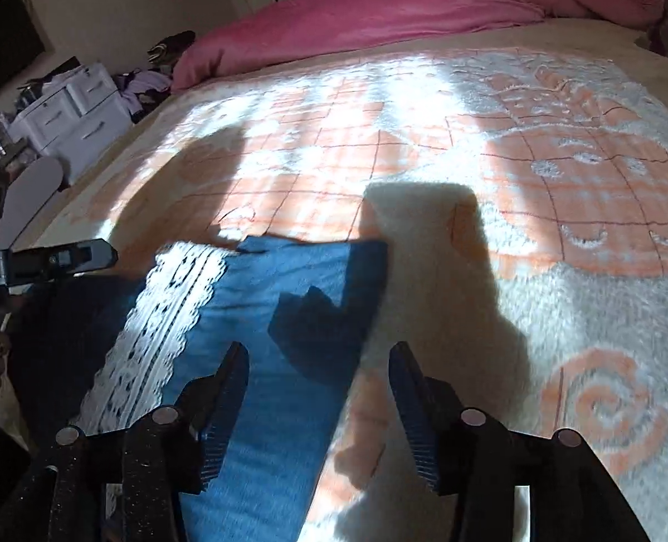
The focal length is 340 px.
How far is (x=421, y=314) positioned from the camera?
183 millimetres

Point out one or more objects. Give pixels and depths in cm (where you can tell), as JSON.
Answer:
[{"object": "white lace band", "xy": [166, 309]}, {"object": "blue pants", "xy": [294, 315], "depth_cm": 19.5}, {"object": "orange-and-white fleece blanket", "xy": [511, 181], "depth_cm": 23.2}]

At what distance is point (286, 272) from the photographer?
0.218 meters

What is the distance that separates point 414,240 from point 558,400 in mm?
136

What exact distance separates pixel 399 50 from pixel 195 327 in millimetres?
631

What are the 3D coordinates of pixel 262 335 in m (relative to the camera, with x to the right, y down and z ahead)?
(-0.041, 0.037, 0.193)

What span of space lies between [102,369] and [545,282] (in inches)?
11.69

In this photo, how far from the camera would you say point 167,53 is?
179.8cm

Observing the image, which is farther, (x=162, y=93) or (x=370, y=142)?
(x=162, y=93)

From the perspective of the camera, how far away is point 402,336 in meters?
0.177

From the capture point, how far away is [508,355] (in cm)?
14.9

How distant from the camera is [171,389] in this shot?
17.8cm

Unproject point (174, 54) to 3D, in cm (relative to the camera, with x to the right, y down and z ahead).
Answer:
(-106.9, -148.8, 182.6)

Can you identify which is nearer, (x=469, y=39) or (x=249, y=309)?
(x=249, y=309)

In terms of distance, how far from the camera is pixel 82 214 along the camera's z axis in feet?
1.591

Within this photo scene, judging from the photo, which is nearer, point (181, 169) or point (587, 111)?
point (587, 111)

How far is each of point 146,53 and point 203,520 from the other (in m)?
2.660

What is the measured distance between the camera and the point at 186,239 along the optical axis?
0.314 m
